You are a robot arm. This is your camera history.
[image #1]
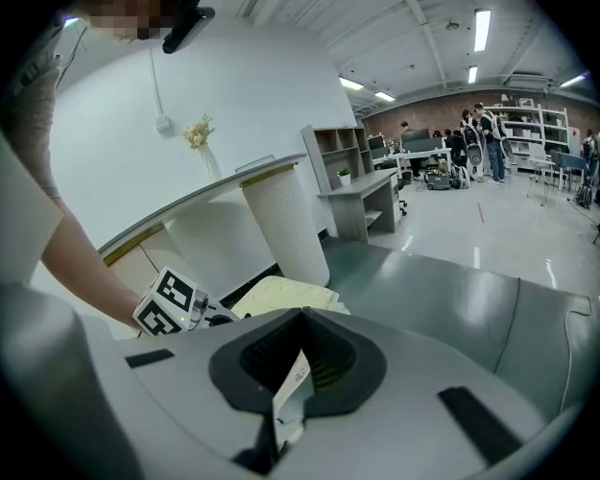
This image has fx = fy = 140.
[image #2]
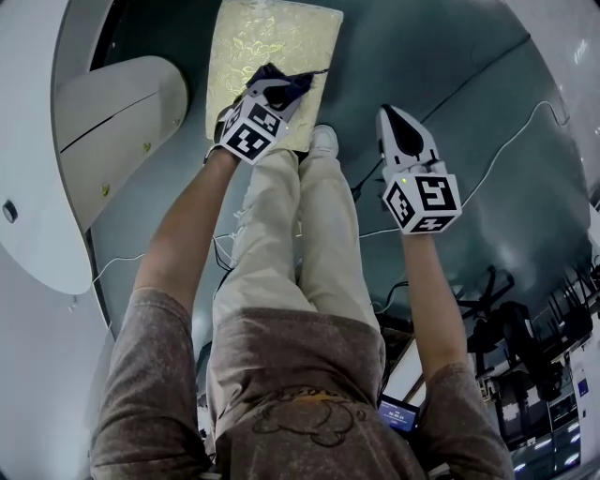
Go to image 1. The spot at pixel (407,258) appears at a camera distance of 32.5 inches.
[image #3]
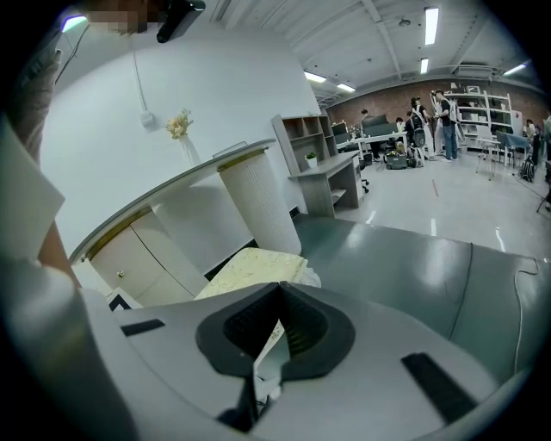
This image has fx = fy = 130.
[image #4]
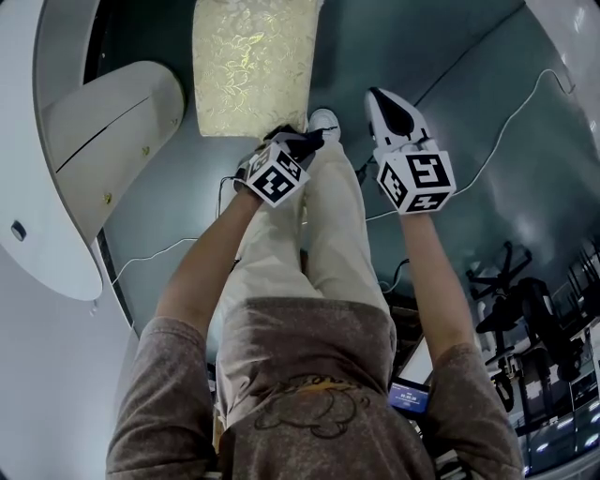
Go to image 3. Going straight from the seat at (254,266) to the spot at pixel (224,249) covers 31.5 inches.
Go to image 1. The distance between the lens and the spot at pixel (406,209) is 77.1 inches.
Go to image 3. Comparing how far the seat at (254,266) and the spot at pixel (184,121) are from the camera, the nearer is the seat at (254,266).
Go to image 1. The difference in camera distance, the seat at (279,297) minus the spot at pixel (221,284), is -24.1 inches.
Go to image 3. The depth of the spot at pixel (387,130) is 83.3 inches.
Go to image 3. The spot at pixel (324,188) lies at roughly 45.1 inches from the camera.
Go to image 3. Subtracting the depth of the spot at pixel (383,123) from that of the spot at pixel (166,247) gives -64.5 inches.
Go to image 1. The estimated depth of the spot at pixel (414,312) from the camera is 20.9 inches.
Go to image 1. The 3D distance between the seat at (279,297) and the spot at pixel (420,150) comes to 150.5 inches.
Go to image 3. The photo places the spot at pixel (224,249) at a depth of 40.9 inches.
